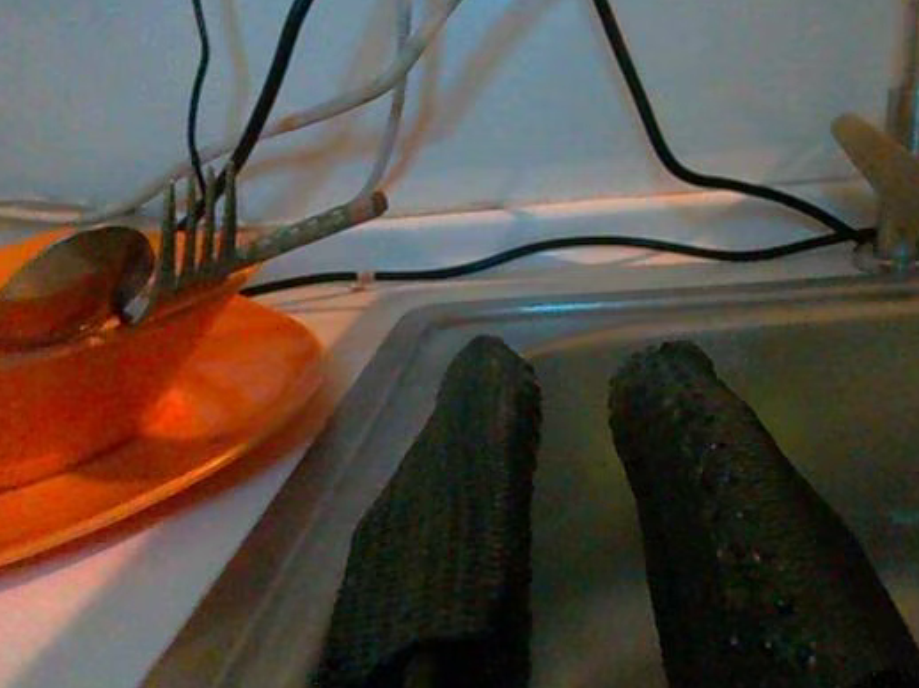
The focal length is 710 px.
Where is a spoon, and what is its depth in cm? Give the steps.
Pixel: (62, 279)
Opposite edges: (40, 254), (90, 334)
Apparent size = √((90 − 40)² + (334 − 254)²) = 94 px
Physical size ≈ 2.6 cm
Depth = focal length × physical size / apparent size = 710 × 2.6 / 94 = 19.6 cm
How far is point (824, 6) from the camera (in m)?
0.353
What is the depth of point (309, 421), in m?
0.269
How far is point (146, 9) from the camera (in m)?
0.372
